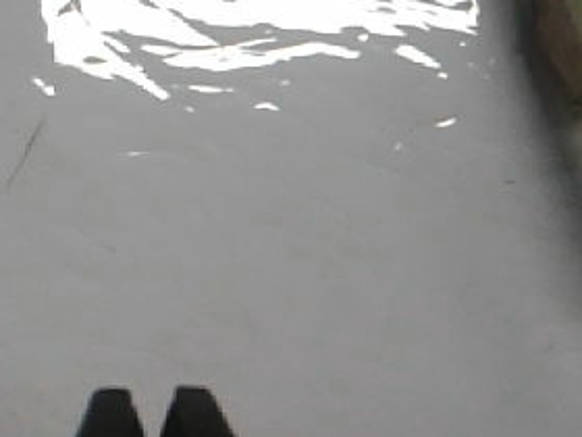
**What's the camera's distance to the surface at (344,327) in centimetres?**
20.8 cm

**The surface at (131,298) is less than 10 cm from camera, true?**
No

**Give the 3D distance separating the surface at (131,298) and the surface at (285,381). (in centimetres)**
3.4 cm

